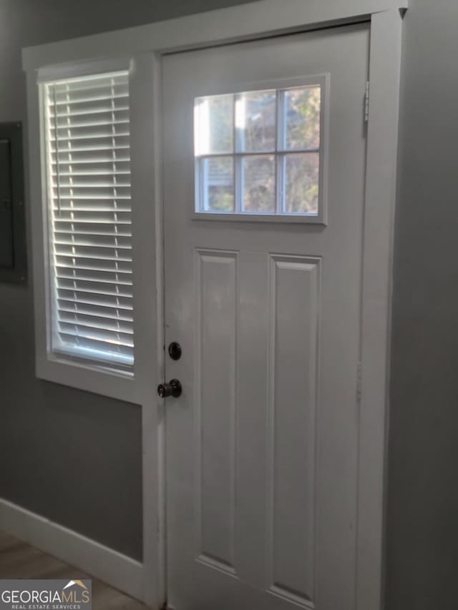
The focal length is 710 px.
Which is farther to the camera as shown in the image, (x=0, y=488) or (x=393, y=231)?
(x=0, y=488)

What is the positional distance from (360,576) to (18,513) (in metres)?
1.69

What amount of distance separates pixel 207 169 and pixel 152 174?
0.23 metres

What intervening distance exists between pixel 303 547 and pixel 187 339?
78cm

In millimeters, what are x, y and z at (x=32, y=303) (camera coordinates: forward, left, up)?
(2961, 815, 6)

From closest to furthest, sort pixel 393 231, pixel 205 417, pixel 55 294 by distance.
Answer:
pixel 393 231
pixel 205 417
pixel 55 294

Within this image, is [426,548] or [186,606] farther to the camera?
[186,606]

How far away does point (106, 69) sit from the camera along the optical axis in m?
2.53

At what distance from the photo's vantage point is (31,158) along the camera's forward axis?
2832 millimetres

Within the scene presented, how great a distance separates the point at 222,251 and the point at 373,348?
24.2 inches

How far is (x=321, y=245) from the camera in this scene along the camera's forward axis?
6.88 ft

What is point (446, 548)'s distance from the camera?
194 centimetres

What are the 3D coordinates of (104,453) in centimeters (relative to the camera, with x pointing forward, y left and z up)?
(279, 48, -58)

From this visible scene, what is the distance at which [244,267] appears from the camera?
89.8 inches

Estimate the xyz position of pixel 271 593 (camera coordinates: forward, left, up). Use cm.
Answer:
(236, -14, -95)

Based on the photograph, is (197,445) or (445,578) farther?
(197,445)

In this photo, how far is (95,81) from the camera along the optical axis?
260cm

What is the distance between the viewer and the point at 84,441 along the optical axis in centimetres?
285

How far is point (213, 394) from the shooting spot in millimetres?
2418

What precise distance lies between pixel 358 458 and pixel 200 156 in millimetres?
1076

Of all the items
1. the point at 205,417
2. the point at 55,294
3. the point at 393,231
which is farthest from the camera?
the point at 55,294

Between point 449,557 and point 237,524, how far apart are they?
750 mm

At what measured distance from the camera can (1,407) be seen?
3.18 m
